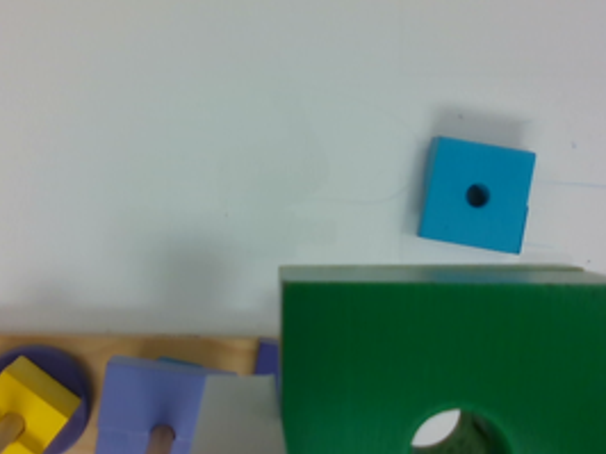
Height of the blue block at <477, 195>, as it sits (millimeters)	26
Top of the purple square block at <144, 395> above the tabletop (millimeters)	93
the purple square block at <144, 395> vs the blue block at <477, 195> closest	purple square block
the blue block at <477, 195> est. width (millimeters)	69
